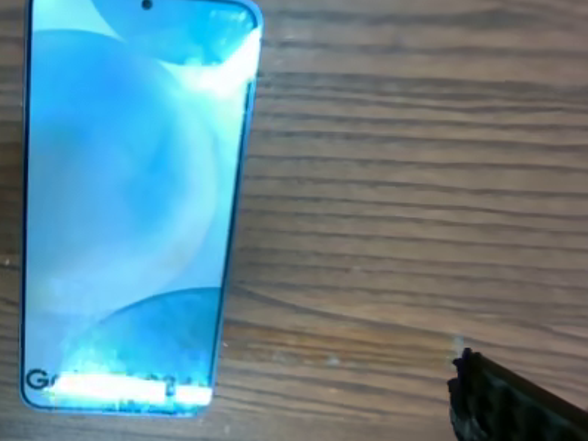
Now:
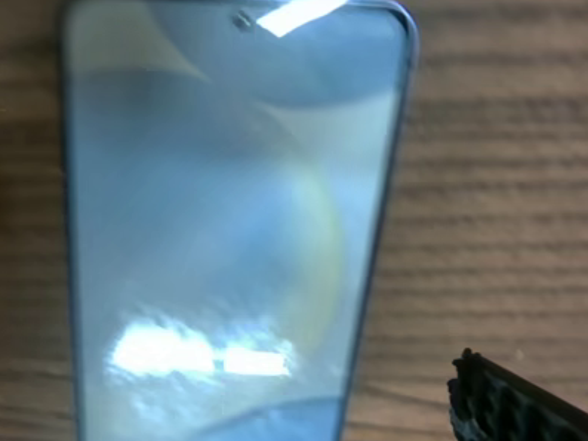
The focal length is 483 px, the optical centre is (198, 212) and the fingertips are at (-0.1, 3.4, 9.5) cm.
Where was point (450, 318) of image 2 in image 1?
[303, 236]
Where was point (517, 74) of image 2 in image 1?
[334, 57]
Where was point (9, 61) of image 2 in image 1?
out of view
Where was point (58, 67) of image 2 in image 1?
[27, 29]
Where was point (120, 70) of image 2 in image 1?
[66, 31]
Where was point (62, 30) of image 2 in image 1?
[31, 4]
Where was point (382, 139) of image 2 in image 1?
[243, 91]
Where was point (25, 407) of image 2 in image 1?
out of view
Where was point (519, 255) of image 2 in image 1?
[348, 190]
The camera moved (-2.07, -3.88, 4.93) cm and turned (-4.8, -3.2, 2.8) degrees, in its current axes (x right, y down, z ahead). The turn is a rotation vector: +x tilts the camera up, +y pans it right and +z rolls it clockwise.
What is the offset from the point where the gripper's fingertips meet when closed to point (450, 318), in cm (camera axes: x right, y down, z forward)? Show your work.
Same point in image 1: (303, 236)
Lens distortion: small
With the camera's turn undone = (303, 236) rotated by (4.8, 3.2, -2.8) degrees = (332, 190)
Disparity in y = 190 - 318 = -128 px
Pixels from centre = 190 - 212 = -22 px
Depth = (focal length × move down - pixels from centre × move ahead) / disparity = (483 × (-3.88) - (-22) × 4.93) / (-128) = (-1874.04 - (-108.46)) / (-128) = -1765.58 / (-128) = 13.8 cm
Right of the camera = (x - centre x) × depth / focal length = (450 - 198) × 13.8 / 483 = 7.2 cm
Down from the camera = (y - centre y) × depth / focal length = (318 - 212) × 13.8 / 483 = 3.0 cm
Offset = (right, down, depth) - fingertips = (7.2, 3.0, 13.8) - (-0.1, 3.4, 9.5) = (7.3, -0.4, 4.3) cm
Is that point where the fingertips would close? no
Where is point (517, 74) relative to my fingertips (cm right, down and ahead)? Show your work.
Same point in image 1: (334, 57)
Lens distortion: small
With the camera's turn undone = (334, 57) rotated by (4.8, 3.2, -2.8) degrees = (359, 0)
Disparity in x = 359 - 517 = -158 px
Pixels from centre = 359 - 198 = 161 px
Depth = (focal length × move right - pixels from centre × move ahead) / disparity = (483 × (-2.07) - 161 × 4.93) / (-158) = (-999.81 - 793.73) / (-158) = -1793.54 / (-158) = 11.4 cm
Right of the camera ≈ 7.7 cm
Down from the camera ≈ -3.3 cm
Offset = (right, down, depth) - fingertips = (7.7, -3.3, 11.4) - (-0.1, 3.4, 9.5) = (7.8, -6.7, 1.9) cm
Is that point where the fingertips would close? no
